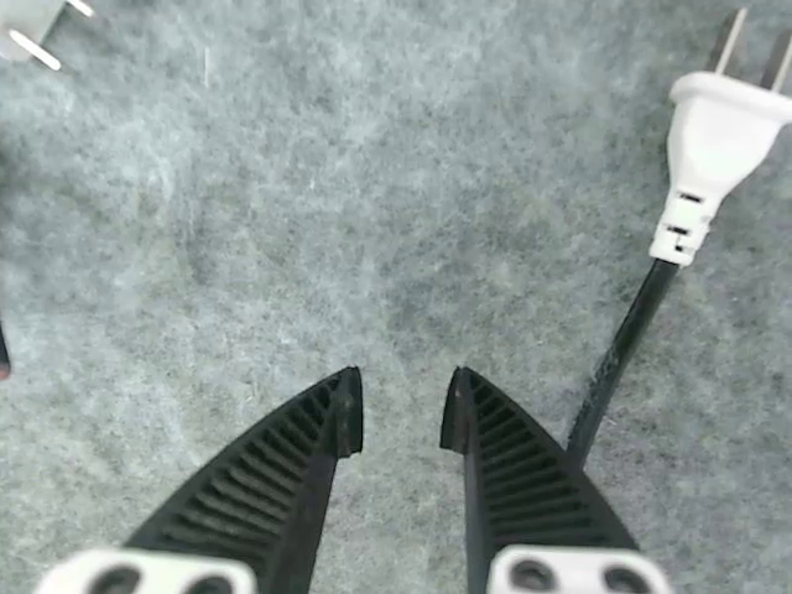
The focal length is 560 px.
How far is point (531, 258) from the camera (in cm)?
13.8
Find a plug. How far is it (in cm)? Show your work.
Position in the image: (727, 124)
Endpoints: (676, 111), (756, 168)
Span in pixels = √((756 - 676)² + (168 - 111)²) = 98 px
Physical span ≈ 2.1 cm
Depth = focal length × physical span / span in pixels = 560 × 2.1 / 98 = 12.0 cm
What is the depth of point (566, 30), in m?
0.127
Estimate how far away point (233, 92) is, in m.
0.131
